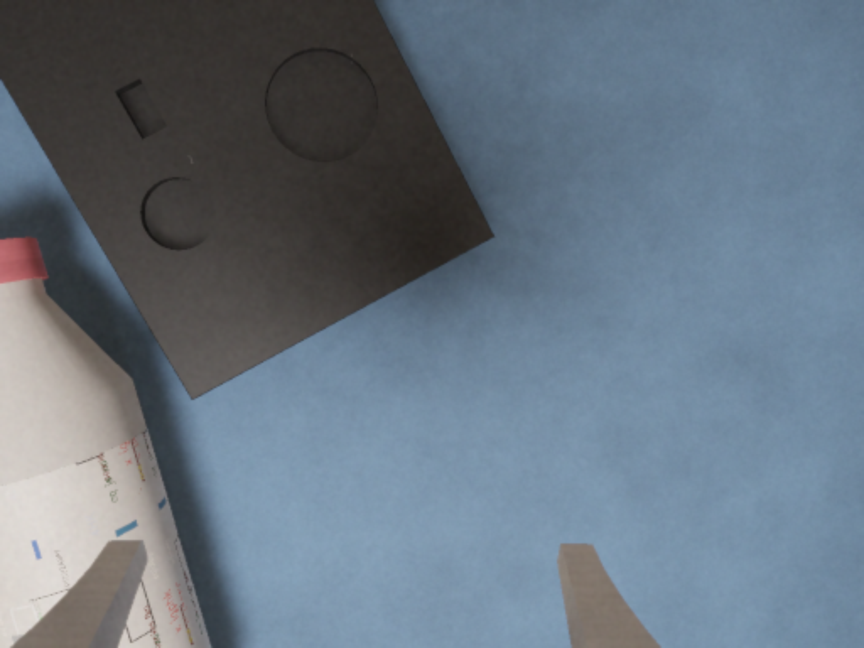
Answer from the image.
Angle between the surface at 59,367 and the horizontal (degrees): 53
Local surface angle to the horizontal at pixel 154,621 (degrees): 52
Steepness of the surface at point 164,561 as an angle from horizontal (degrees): 72
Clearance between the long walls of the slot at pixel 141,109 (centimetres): 1
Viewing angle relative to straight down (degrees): 8
